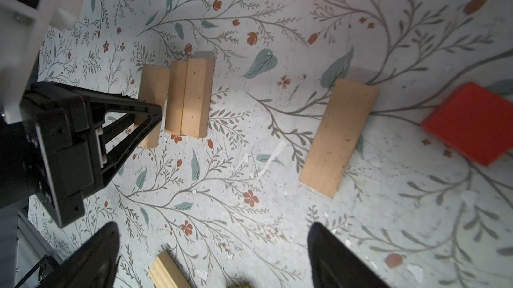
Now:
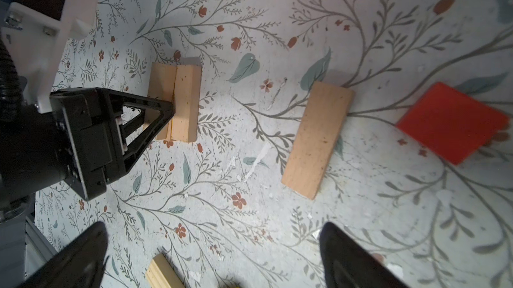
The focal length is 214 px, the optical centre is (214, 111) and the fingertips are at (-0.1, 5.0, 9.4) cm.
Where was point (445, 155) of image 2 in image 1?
[472, 156]
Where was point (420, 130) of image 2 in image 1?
[445, 130]
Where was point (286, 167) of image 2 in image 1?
[304, 165]
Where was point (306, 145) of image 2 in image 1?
[327, 143]
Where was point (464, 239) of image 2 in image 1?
[488, 240]
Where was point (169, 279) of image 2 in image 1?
[174, 277]
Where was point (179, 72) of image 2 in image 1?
[190, 66]
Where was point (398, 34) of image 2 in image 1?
[425, 33]
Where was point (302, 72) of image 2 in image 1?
[323, 69]
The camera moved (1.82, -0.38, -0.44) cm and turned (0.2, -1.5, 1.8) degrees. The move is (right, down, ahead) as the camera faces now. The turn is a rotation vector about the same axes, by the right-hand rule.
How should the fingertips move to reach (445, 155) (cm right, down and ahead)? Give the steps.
Match in image 1: (472, 156)
Lens distortion: small
Without the rotation = (472, 156) rotated by (-0.2, 1.5, -1.8) degrees = (488, 150)
Parallax in x = 488 - 445 = 43 px
Pixels from centre = 488 - 214 = 274 px
Depth = (focal length × move right - pixels from centre × move ahead) / parallax = (214 × 1.82 - 274 × (-0.44)) / 43 = (389.48 - (-120.56)) / 43 = 510.04 / 43 = 11.9 cm
Right of the camera ≈ 12.9 cm
Down from the camera ≈ 2.3 cm
Offset = (right, down, depth) - fingertips = (12.9, 2.3, 11.9) - (-0.1, 5.0, 9.4) = (13.0, -2.7, 2.5) cm
If I closed now, would that point be between the fingertips? no
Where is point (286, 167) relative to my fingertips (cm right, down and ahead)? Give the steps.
Match in image 1: (304, 165)
Lens distortion: small
Without the rotation = (304, 165) rotated by (-0.2, 1.5, -1.8) degrees = (312, 163)
Parallax in x = 312 - 286 = 26 px
Pixels from centre = 312 - 214 = 98 px
Depth = (focal length × move right - pixels from centre × move ahead) / parallax = (214 × 1.82 - 98 × (-0.44)) / 26 = (389.48 - (-43.12)) / 26 = 432.6 / 26 = 16.6 cm
Right of the camera ≈ 5.6 cm
Down from the camera ≈ 4.1 cm
Offset = (right, down, depth) - fingertips = (5.6, 4.1, 16.6) - (-0.1, 5.0, 9.4) = (5.7, -0.9, 7.2) cm
If I closed now, would that point be between the fingertips? no
